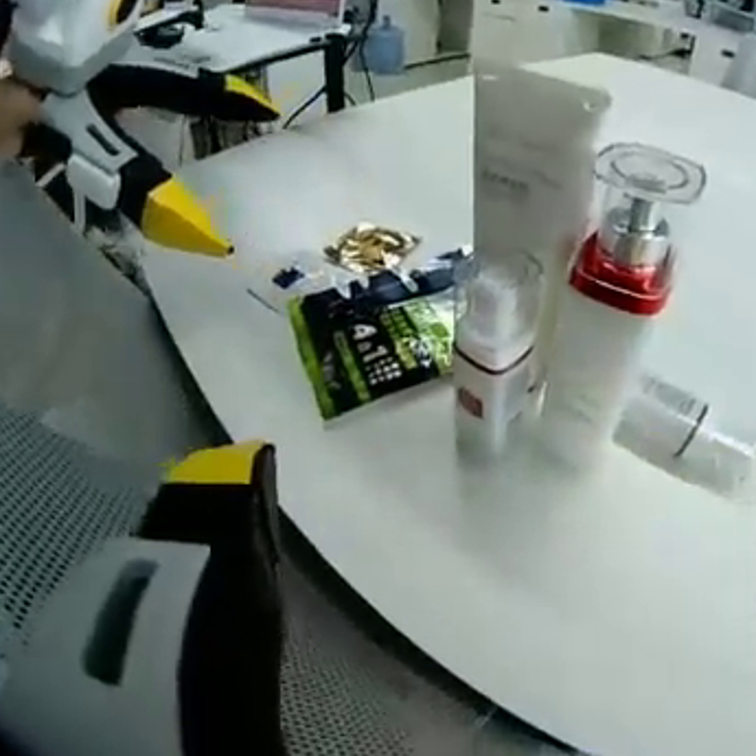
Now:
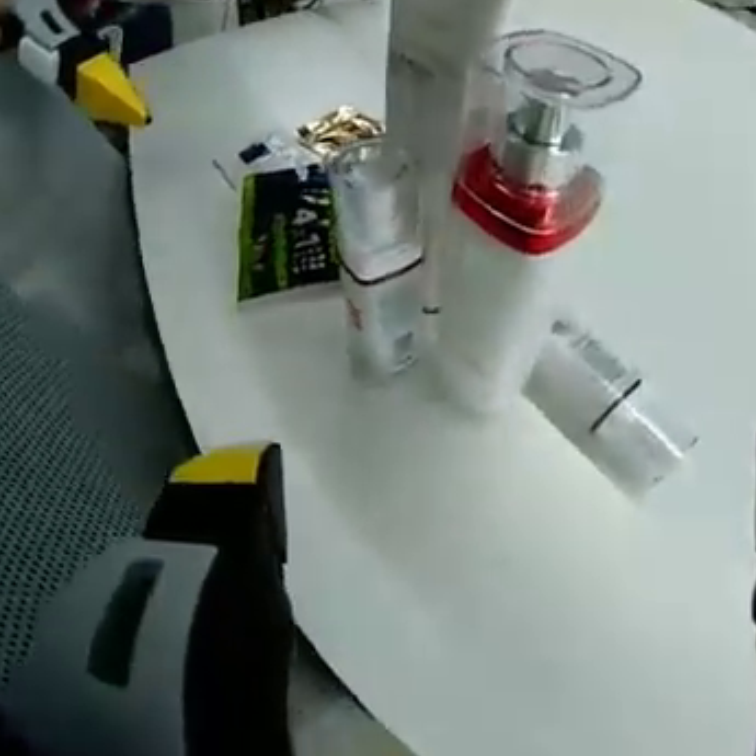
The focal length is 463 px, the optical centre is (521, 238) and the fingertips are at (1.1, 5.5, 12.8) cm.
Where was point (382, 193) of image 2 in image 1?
[509, 292]
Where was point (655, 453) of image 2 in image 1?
[735, 460]
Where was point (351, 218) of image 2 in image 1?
[479, 318]
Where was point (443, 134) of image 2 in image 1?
[544, 236]
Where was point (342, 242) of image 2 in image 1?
[466, 341]
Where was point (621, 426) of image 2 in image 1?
[703, 447]
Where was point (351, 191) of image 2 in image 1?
[481, 294]
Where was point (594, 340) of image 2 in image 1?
[663, 383]
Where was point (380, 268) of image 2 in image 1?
[507, 358]
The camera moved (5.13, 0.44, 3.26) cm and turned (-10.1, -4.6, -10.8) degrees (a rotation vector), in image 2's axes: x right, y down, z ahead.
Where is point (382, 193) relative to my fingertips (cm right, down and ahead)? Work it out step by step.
Same point in image 1: (509, 292)
Lens distortion: small
With the camera's turn undone = (509, 292) rotated by (10.1, 4.6, 10.8) degrees = (544, 211)
Disparity in x = 544 - 382 = 162 px
Pixels from centre = 544 - 521 = 23 px
Depth = (focal length * move right - pixels from centre * move ahead) / disparity = (463 * 5.13 - 23 * 3.26) / 162 = (2375.19 - 74.98) / 162 = 2300.21 / 162 = 14.2 cm
Right of the camera = (x - centre x) * depth / focal length = (382 - 521) * 14.2 / 463 = -4.3 cm
Down from the camera = (y - centre y) * depth / focal length = (193 - 238) * 14.2 / 463 = -1.4 cm
Offset = (right, down, depth) - fingertips = (-4.3, -1.4, 14.2) - (1.1, 5.5, 12.8) = (-5.4, -6.9, 1.4) cm
Between the fingers? no
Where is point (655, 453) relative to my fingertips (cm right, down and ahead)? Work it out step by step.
Same point in image 1: (735, 460)
Lens distortion: too large to triangulate
Depth by eye ~ 19.1 cm
Right of the camera ~ 6.2 cm
Down from the camera ~ 9.9 cm
Offset = (right, down, depth) - fingertips = (6.2, 9.9, 19.1) - (1.1, 5.5, 12.8) = (5.1, 4.4, 6.3) cm
Between the fingers? no
